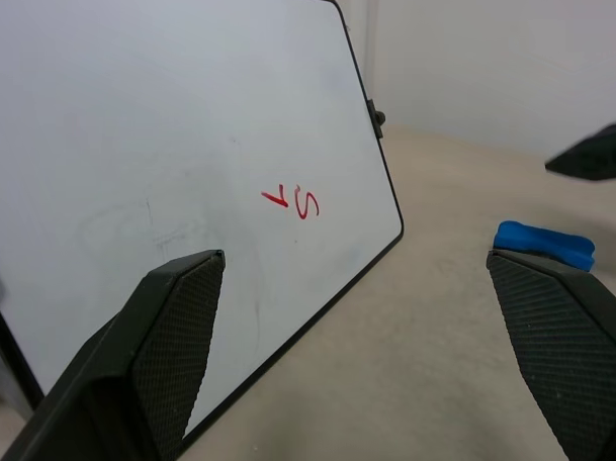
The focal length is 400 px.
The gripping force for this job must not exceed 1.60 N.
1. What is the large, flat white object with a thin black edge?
It is a whiteboard.
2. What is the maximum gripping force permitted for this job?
The maximum permitted gripping force is 1.60 N.
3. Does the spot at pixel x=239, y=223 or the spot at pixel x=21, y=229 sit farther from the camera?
spot at pixel x=239, y=223
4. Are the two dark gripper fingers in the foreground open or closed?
The gripper fingers are open, with a wide gap between them.
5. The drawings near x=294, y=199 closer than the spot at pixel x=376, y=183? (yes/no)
yes
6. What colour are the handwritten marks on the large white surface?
The handwritten marks are red.
